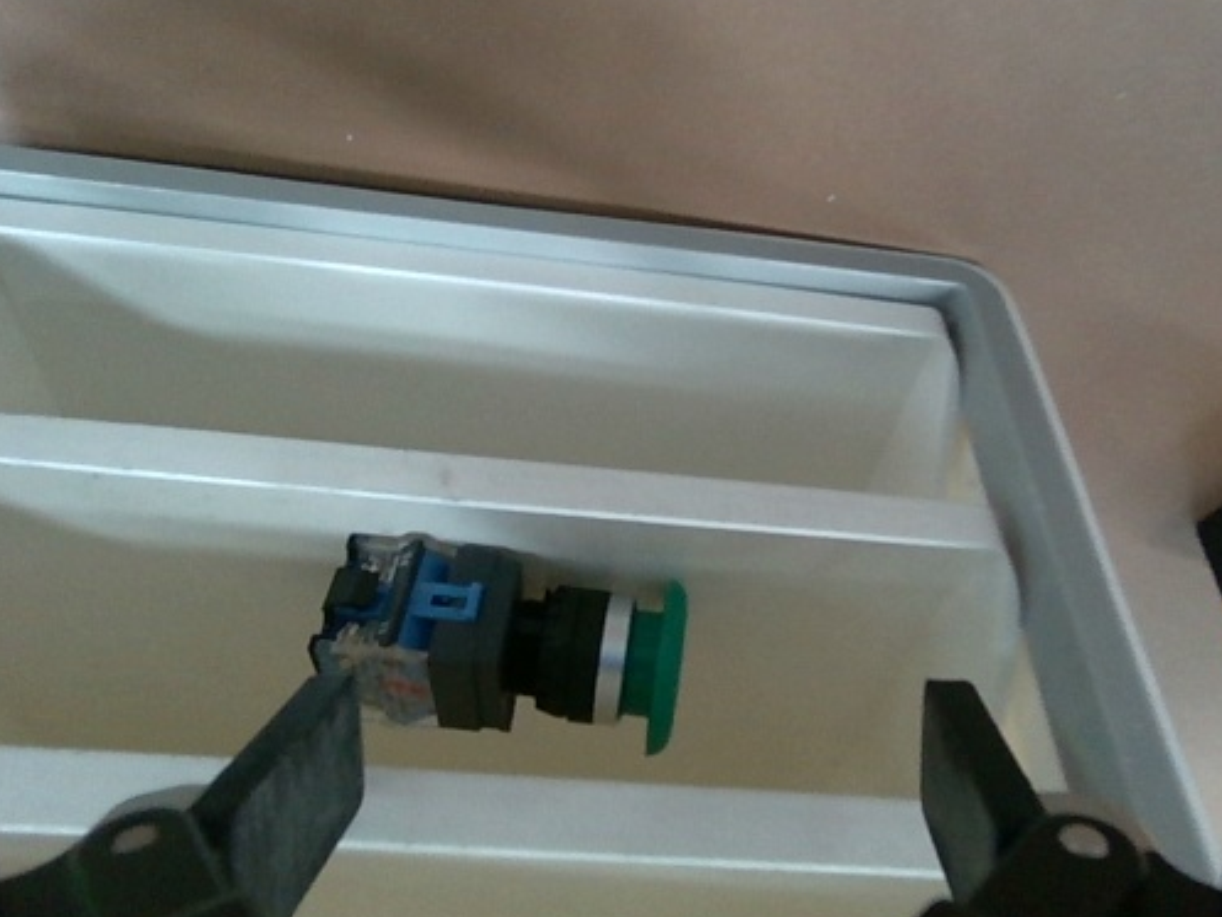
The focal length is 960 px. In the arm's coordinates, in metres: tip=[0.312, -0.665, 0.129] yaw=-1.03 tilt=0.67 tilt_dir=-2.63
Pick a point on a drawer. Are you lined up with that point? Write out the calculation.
Drawer: at (1026, 488)
Spot straight below the gripper: (641, 732)
Gap right in the image ≈ 0.082 m
Gap up in the image ≈ -0.009 m (as if seen from straight overhead; perspective puts the point's pixel above the landing spot)
Image right, in the arm's axes = (cos(yaw), sin(yaw)) = (cos(-1.03), sin(-1.03)) = (0.515, -0.857)
Image up, in the arm's axes = (-sin(yaw), cos(yaw)) = (0.857, 0.515)
Move = gap right × image right + gap up × image up = 0.082 × (0.515, -0.857) + (-0.009) × (0.857, 0.515) = (0.035, -0.075) m
Goal = tip + move = (0.312, -0.665) + (0.035, -0.075) = (0.347, -0.740) m
Length of the move = √(0.035² + (-0.075)²) = 0.083 m
Lined up (within 0.02 m)? 0.083 ≥ 0.02, so no
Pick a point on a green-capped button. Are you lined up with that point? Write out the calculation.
Green-capped button: at (647, 662)
Spot straight below the gripper: (641, 732)
Gap right in the image ≈ -0.002 m
Gap up in the image ≈ -0.028 m (as if seen from straight overhead; perspective puts the point's pixel above the landing spot)
Image right, in the arm's axes = (cos(yaw), sin(yaw)) = (cos(-1.03), sin(-1.03)) = (0.515, -0.857)
Image up, in the arm's axes = (-sin(yaw), cos(yaw)) = (0.857, 0.515)
Move = gap right × image right + gap up × image up = -0.002 × (0.515, -0.857) + (-0.028) × (0.857, 0.515) = (-0.025, -0.013) m
Goal = tip + move = (0.312, -0.665) + (-0.025, -0.013) = (0.287, -0.678) m
Length of the move = √((-0.025)² + (-0.013)²) = 0.028 m
Lined up (within 0.02 m)? 0.028 ≥ 0.02, so no
